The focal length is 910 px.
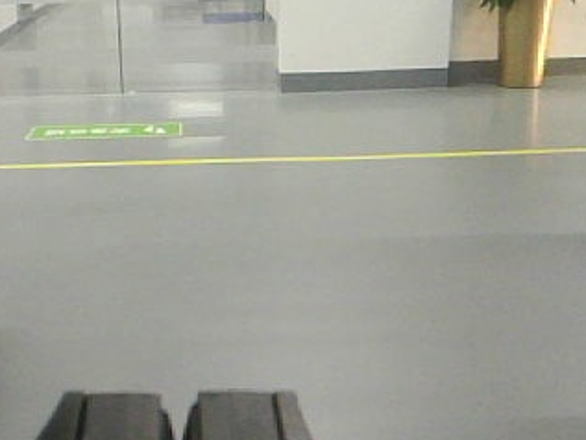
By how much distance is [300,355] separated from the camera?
84.17 inches

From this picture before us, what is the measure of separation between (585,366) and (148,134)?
2.55 metres

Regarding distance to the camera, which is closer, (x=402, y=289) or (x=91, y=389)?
(x=91, y=389)

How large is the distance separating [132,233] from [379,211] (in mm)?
846

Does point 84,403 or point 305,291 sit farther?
point 305,291

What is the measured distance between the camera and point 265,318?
2.32m

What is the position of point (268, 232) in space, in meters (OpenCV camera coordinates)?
(-0.075, 0.041, 2.931)

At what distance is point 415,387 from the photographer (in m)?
2.02

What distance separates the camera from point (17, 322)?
2.26m

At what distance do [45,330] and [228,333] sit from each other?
0.46 metres

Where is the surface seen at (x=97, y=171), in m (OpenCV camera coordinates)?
(-0.787, -0.195, 3.617)

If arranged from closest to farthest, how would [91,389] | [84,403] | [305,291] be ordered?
[84,403]
[91,389]
[305,291]

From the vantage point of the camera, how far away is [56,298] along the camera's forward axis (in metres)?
2.42

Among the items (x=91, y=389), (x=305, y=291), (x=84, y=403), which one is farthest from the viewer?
(x=305, y=291)

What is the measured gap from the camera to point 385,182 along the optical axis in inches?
136.26

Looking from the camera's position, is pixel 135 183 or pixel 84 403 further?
pixel 135 183

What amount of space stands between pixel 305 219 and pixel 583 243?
2.734 ft

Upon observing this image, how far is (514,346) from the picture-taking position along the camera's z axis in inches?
87.47

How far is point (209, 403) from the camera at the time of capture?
0.11 metres

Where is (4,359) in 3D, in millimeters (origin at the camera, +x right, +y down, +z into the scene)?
(-671, 330, 2075)

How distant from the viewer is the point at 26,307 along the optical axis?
234.9 cm

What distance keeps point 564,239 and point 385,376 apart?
1082 mm

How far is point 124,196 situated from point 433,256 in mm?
1165
